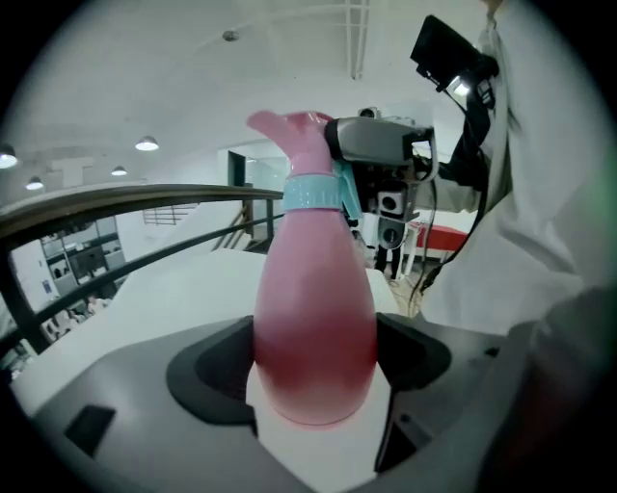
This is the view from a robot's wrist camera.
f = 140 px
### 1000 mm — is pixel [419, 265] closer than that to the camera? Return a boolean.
False

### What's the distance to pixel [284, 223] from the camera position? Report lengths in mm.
Roughly 68 mm from the viewpoint.

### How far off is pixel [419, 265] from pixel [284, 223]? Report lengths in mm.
The distance is about 2718 mm.

